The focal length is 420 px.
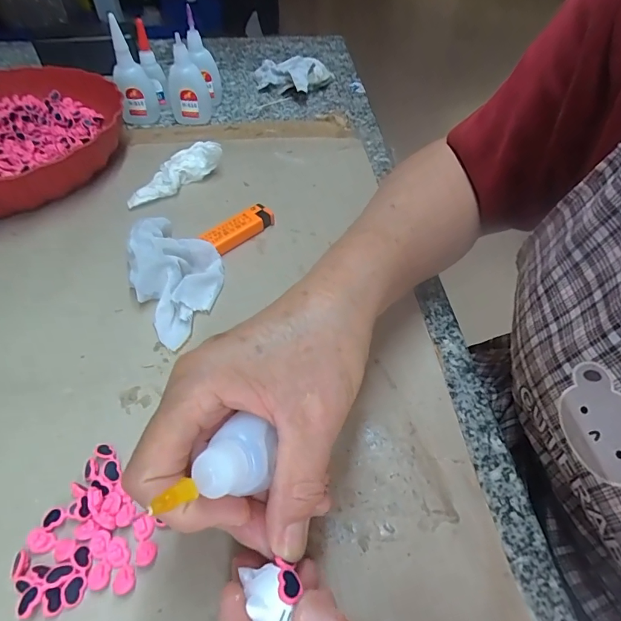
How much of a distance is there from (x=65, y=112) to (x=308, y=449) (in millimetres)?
495

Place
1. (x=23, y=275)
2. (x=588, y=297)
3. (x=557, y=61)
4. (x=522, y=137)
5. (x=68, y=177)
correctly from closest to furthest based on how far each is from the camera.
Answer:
(x=588, y=297) → (x=557, y=61) → (x=522, y=137) → (x=23, y=275) → (x=68, y=177)

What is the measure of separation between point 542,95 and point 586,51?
0.03 metres

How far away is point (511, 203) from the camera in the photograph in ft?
0.87

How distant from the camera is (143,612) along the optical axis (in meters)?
0.18

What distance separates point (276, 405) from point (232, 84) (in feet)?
1.82

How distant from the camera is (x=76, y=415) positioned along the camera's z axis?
0.25 metres

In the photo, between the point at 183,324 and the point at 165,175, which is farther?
the point at 165,175

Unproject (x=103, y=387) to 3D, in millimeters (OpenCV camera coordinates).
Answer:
(-128, 48, 261)

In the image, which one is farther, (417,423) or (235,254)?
(235,254)

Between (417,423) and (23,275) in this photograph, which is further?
(23,275)

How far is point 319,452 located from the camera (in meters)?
0.16

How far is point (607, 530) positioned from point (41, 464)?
27.7 cm

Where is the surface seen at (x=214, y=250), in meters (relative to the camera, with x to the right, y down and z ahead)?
(-0.074, -0.046, 0.325)

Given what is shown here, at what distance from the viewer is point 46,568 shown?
193 millimetres

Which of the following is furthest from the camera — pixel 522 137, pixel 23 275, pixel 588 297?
pixel 23 275

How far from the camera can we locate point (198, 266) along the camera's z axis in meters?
0.32

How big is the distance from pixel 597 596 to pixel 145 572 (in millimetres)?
232

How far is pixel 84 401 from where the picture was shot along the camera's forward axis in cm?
25.4

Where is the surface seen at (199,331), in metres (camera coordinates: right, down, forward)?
(-0.075, 0.014, 0.288)

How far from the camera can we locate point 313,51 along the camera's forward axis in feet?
2.24

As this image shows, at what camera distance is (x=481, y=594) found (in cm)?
19.1

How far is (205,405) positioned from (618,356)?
0.552ft
